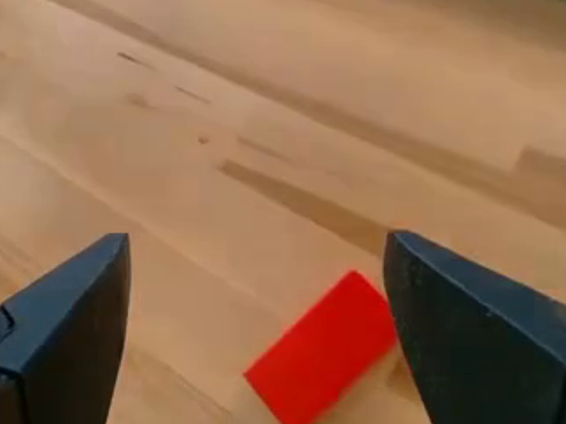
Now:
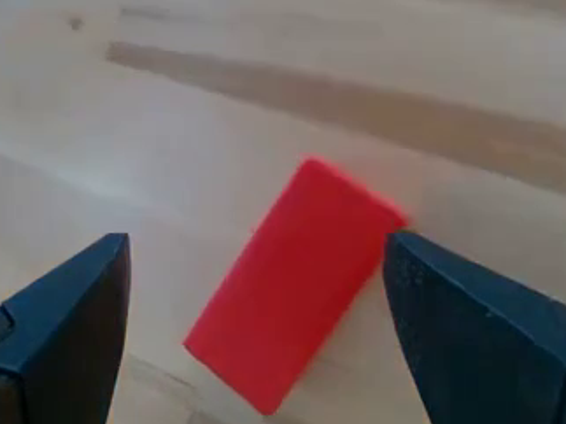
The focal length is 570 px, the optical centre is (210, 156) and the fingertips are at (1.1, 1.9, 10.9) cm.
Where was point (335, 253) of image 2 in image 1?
[361, 334]
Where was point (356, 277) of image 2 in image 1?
[372, 353]
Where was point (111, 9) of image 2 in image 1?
[231, 137]
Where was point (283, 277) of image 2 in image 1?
[323, 343]
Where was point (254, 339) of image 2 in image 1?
[295, 380]
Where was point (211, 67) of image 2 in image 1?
[291, 192]
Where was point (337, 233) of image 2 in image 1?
[364, 322]
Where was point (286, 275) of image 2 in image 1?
[325, 342]
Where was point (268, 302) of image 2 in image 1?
[310, 357]
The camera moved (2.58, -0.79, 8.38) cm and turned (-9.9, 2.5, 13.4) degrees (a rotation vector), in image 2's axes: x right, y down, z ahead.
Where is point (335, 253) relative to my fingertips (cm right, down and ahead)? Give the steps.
Match in image 1: (361, 334)
Lens distortion: small
Without the rotation = (361, 334) rotated by (9.9, -2.5, -13.4) degrees = (355, 195)
Disparity in y = 195 - 253 = -58 px
Pixels from centre = 195 - 156 = 39 px
Depth = (focal length * move down - pixels from centre * move ahead) / disparity = (570 * (-0.79) - 39 * 8.38) / (-58) = (-450.3 - 326.82) / (-58) = -777.12 / (-58) = 13.4 cm
Right of the camera = (x - centre x) * depth / focal length = (335 - 210) * 13.4 / 570 = 2.9 cm
Down from the camera = (y - centre y) * depth / focal length = (253 - 156) * 13.4 / 570 = 2.3 cm
Offset = (right, down, depth) - fingertips = (2.9, 2.3, 13.4) - (1.1, 1.9, 10.9) = (1.8, 0.4, 2.5) cm
Between the fingers? no
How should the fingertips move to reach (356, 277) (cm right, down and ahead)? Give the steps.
Match in image 1: (372, 353)
Lens distortion: small
Without the rotation = (372, 353) rotated by (9.9, -2.5, -13.4) degrees = (368, 210)
Disparity in y = 210 - 277 = -67 px
Pixels from centre = 210 - 156 = 54 px
Depth = (focal length * move down - pixels from centre * move ahead) / disparity = (570 * (-0.79) - 54 * 8.38) / (-67) = (-450.3 - 452.52) / (-67) = -902.82 / (-67) = 13.5 cm
Right of the camera = (x - centre x) * depth / focal length = (356 - 210) * 13.5 / 570 = 3.5 cm
Down from the camera = (y - centre y) * depth / focal length = (277 - 156) * 13.5 / 570 = 2.9 cm
Offset = (right, down, depth) - fingertips = (3.5, 2.9, 13.5) - (1.1, 1.9, 10.9) = (2.4, 1.0, 2.6) cm
Between the fingers? no
